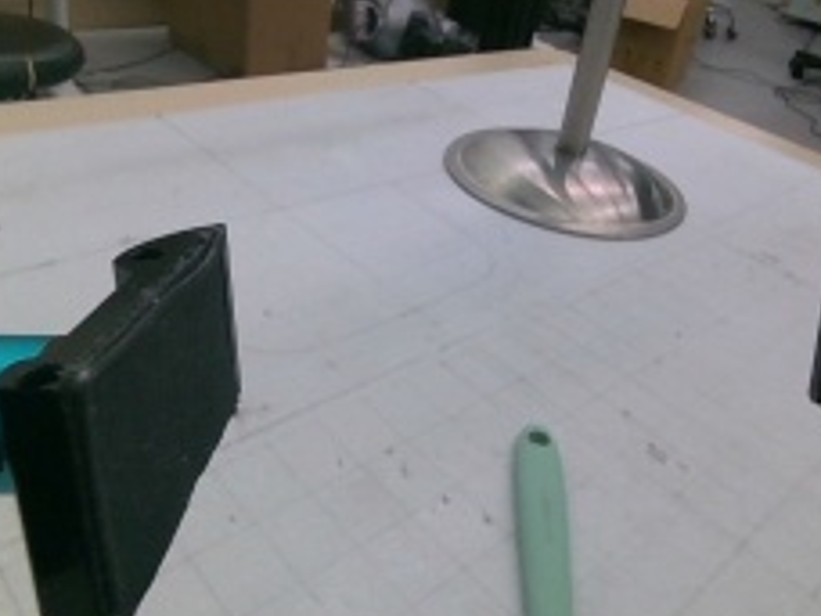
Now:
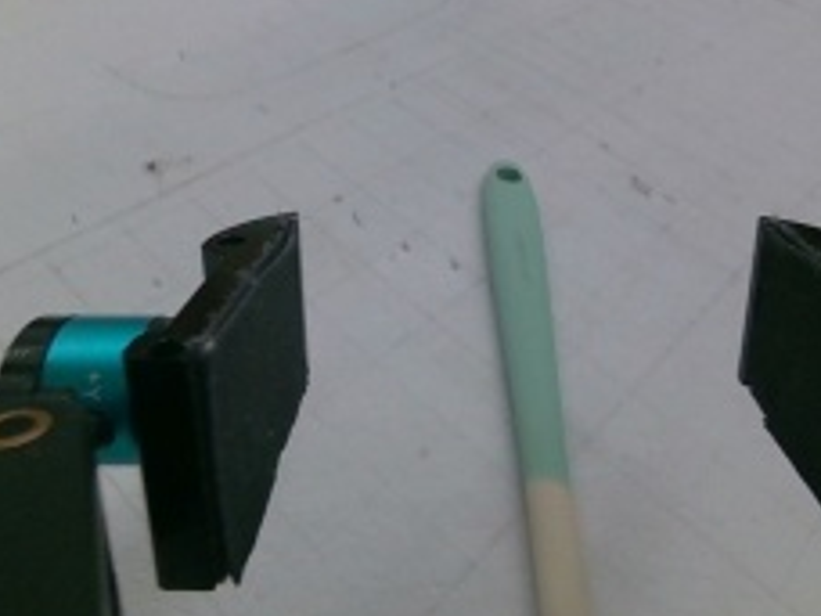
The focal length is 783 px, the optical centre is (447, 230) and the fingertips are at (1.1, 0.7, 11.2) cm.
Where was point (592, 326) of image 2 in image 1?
[608, 586]
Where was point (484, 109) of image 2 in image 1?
[520, 374]
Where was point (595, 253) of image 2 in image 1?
[613, 516]
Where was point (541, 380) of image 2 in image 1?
out of view
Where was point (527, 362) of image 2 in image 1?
out of view
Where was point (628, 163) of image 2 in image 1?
[646, 431]
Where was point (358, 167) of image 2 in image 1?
[408, 423]
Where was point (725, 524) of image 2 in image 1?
out of view
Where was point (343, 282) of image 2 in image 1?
[390, 530]
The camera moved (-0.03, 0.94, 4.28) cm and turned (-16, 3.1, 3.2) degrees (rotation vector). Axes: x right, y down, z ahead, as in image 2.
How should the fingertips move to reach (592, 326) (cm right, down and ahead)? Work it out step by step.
Match in image 1: (608, 586)
Lens distortion: small
Corrected for the turn = (608, 586) rotated by (16, -3.1, -3.2) degrees = (565, 337)
Parallax in x = 565 - 592 = -27 px
Pixels from centre = 565 - 447 = 118 px
Depth = (focal length * move right - pixels from centre * move ahead) / parallax = (783 * (-0.03) - 118 * 4.28) / (-27) = (-23.49 - 505.04) / (-27) = -528.53 / (-27) = 19.6 cm
Right of the camera = (x - centre x) * depth / focal length = (592 - 447) * 19.6 / 783 = 3.6 cm
Down from the camera = (y - centre y) * depth / focal length = (326 - 230) * 19.6 / 783 = 2.4 cm
From the fingertips = (right, down, depth) - fingertips = (3.6, 2.4, 19.6) - (1.1, 0.7, 11.2) = (2.5, 1.7, 8.4) cm
Between the fingers? no
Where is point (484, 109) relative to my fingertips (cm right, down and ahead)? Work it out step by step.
Match in image 1: (520, 374)
Lens distortion: small
Corrected for the turn = (520, 374) rotated by (16, -3.1, -3.2) degrees = (478, 150)
Parallax in y = 150 - 109 = 41 px
Pixels from centre = 150 - 230 = -80 px
Depth = (focal length * move down - pixels from centre * move ahead) / parallax = (783 * 0.94 - (-80) * 4.28) / 41 = (736.02 - (-342.4)) / 41 = 1078.42 / 41 = 26.3 cm
Right of the camera = (x - centre x) * depth / focal length = (484 - 447) * 26.3 / 783 = 1.2 cm
Down from the camera = (y - centre y) * depth / focal length = (109 - 230) * 26.3 / 783 = -4.1 cm
From the fingertips = (right, down, depth) - fingertips = (1.2, -4.1, 26.3) - (1.1, 0.7, 11.2) = (0.1, -4.8, 15.1) cm
Between the fingers? no
